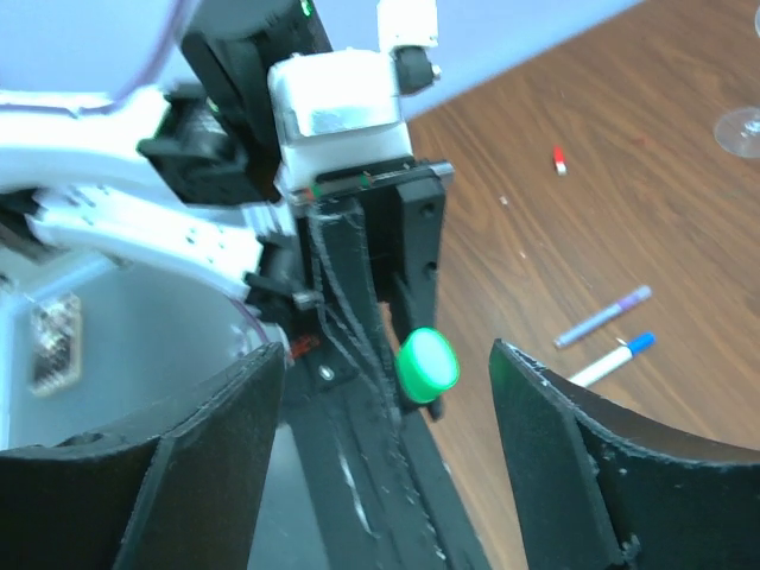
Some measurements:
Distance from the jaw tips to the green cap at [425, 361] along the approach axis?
16 mm.
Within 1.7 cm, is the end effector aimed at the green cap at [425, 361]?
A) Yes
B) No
B) No
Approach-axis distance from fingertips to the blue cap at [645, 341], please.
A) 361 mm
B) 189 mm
B) 189 mm
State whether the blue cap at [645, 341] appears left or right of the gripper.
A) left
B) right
B) right
